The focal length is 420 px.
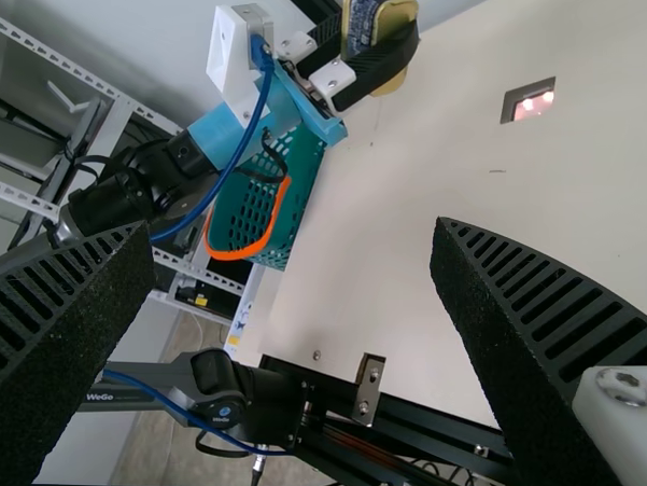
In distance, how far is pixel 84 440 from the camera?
2549 mm

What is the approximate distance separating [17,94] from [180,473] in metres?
1.862

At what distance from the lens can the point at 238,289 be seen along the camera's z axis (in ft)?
4.774

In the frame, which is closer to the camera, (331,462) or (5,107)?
(331,462)

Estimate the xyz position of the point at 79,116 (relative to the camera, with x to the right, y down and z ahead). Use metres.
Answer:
(-0.759, -0.391, 1.287)

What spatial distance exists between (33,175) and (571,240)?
4.663ft

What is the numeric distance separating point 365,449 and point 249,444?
19.8 centimetres

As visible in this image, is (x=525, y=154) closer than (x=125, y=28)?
Yes

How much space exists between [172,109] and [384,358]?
1.235 meters

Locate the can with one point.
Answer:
(374, 27)

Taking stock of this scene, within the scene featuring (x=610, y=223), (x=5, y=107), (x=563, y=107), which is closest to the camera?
(x=610, y=223)

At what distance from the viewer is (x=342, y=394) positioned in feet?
1.815

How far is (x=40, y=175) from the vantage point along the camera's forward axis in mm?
1258

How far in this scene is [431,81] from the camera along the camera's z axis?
67.2 centimetres

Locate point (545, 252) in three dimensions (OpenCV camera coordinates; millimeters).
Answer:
(225, 10, 429)

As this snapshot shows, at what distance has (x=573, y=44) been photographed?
50.0 cm

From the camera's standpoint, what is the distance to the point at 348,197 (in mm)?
712

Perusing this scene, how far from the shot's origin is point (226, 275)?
56.80 inches
